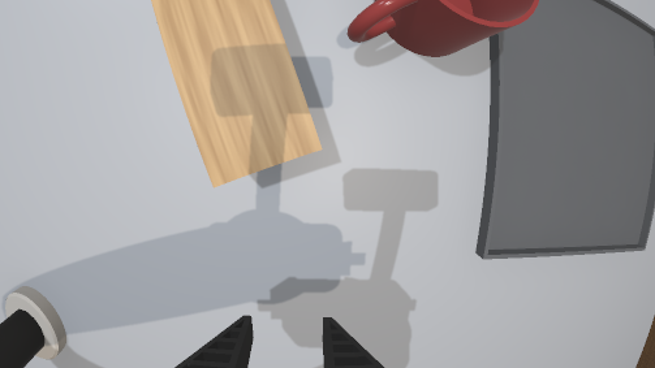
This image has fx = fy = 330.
How far do I shift left or right to line up with the block?
(A) 2.7 centimetres to the right
(B) 2.7 centimetres to the left
B
How far do I shift left or right to line up with the tray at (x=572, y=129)?
(A) 24.1 centimetres to the right
(B) 24.1 centimetres to the left
A
How far do I shift left or right to line up with the spot at (x=76, y=255)?
(A) 20.9 centimetres to the right
(B) 20.9 centimetres to the left
B
